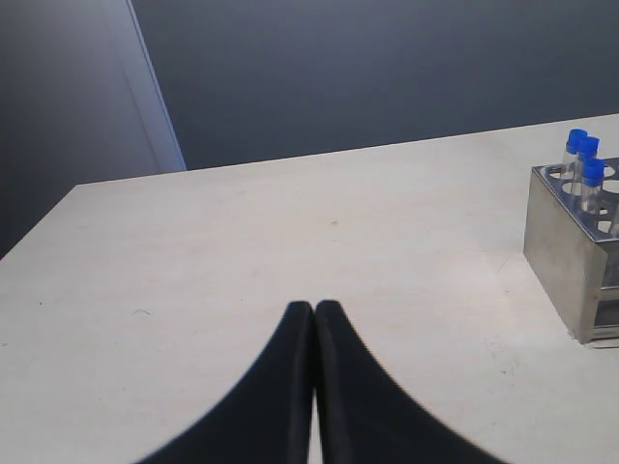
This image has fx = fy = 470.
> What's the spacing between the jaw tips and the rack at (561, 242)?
30.8 cm.
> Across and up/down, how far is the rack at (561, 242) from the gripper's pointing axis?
Right: 18.9 cm; down: 7.7 cm.
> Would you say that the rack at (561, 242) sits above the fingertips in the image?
Yes.
